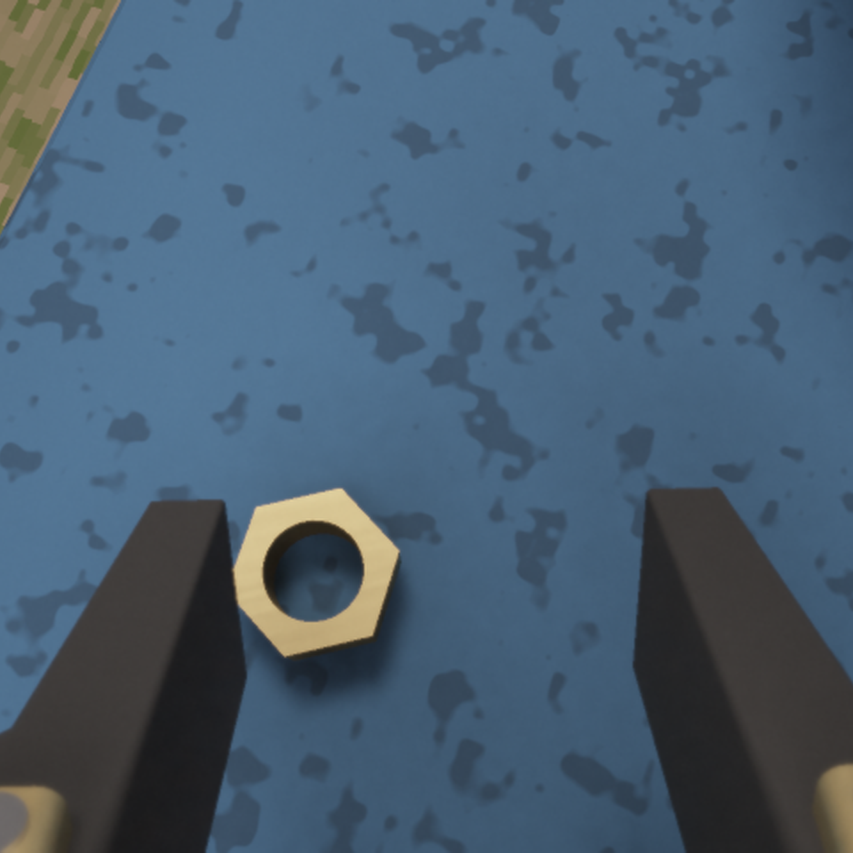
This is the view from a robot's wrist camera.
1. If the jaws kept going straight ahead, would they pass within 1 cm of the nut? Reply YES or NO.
NO
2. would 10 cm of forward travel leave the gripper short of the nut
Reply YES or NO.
NO
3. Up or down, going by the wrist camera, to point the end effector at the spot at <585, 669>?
Down
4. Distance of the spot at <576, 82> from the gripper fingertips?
10.2 cm
